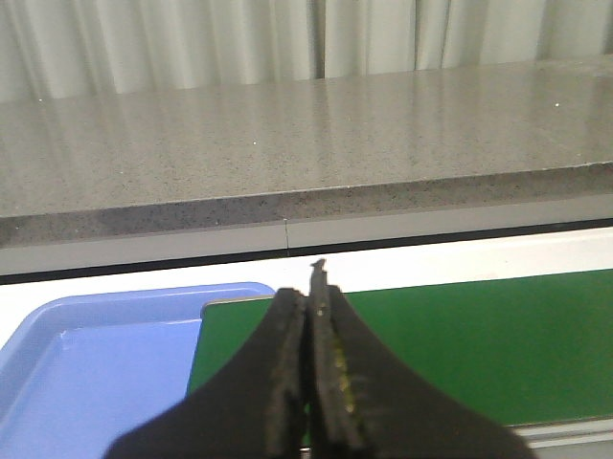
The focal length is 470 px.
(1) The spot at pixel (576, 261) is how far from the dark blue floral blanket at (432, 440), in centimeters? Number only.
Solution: Not in this picture
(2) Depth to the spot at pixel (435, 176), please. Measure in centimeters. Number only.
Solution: 57.9
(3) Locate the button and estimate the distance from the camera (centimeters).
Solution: Button not found
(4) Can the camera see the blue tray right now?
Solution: Yep
